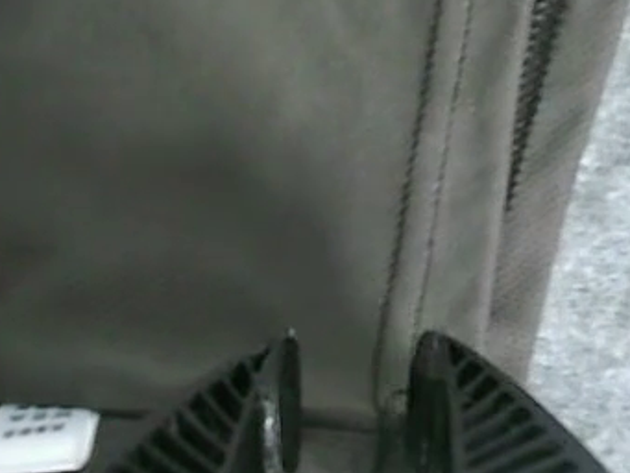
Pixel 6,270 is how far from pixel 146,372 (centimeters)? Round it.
approximately 3 centimetres
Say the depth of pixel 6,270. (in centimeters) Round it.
approximately 15 centimetres
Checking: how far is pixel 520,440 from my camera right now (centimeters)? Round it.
approximately 10 centimetres
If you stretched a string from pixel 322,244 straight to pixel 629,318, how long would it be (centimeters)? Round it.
approximately 6 centimetres
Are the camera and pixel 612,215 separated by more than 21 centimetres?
no
